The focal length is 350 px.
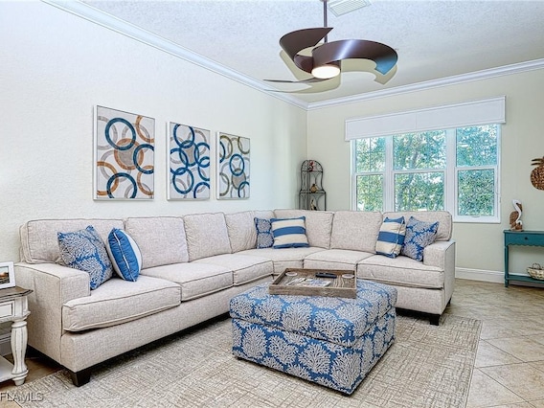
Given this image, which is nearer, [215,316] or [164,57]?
[215,316]

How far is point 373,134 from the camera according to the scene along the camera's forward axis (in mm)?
5350

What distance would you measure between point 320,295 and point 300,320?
0.28 metres

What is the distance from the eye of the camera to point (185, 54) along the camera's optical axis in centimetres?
379

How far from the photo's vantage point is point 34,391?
6.72 feet

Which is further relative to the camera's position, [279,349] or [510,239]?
[510,239]

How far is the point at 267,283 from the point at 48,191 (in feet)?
5.96

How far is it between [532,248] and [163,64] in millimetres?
4752

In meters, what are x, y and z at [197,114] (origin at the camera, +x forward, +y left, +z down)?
(4.00, 0.83, -1.00)

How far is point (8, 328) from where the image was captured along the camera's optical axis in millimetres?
2549

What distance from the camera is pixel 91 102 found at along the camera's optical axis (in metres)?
3.03

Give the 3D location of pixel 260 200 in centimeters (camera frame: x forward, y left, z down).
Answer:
(497, 15, -5)

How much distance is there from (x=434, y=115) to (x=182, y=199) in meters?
3.56

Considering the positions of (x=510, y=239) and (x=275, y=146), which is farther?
(x=275, y=146)

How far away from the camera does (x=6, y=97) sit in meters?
2.53

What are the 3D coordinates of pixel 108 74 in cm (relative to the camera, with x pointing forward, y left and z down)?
(315, 143, -114)

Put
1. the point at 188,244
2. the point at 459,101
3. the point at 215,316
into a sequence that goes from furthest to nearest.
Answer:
the point at 459,101
the point at 188,244
the point at 215,316

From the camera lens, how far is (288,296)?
230cm

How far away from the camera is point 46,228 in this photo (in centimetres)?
257

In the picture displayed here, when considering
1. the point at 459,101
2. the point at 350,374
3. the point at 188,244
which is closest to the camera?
the point at 350,374

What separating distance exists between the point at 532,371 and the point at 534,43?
3.30 metres

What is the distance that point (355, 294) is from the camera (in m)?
2.23

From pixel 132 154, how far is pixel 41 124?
756 mm
